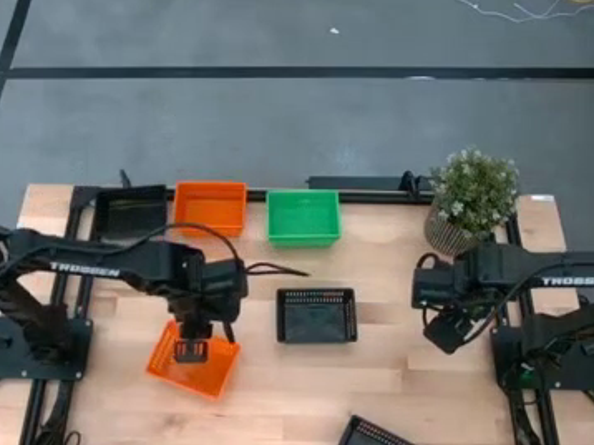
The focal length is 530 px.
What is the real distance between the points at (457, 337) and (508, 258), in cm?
20.4
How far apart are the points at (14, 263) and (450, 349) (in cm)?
66.6
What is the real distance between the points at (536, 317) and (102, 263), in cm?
71.7
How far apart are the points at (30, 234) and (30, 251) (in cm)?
2.4
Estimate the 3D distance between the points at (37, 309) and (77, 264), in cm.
22.1
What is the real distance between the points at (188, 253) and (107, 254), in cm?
12.9
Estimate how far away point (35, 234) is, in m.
0.68
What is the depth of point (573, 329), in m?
0.85
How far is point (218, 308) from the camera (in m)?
0.88
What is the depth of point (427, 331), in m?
0.90
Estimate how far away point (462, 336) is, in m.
0.88
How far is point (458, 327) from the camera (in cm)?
89.5
